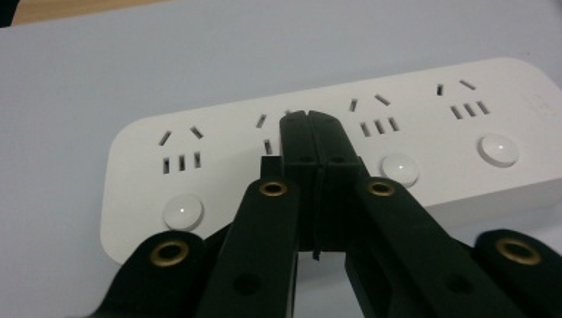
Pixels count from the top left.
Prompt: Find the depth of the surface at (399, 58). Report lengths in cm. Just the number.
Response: 21.1

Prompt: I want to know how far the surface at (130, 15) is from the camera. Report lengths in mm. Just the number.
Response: 251

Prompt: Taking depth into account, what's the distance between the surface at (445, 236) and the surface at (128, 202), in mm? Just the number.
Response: 107

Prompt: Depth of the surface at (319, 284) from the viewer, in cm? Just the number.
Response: 13.3

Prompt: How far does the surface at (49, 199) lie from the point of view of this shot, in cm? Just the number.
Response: 16.2

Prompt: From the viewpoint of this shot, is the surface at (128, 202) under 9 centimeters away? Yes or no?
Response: No

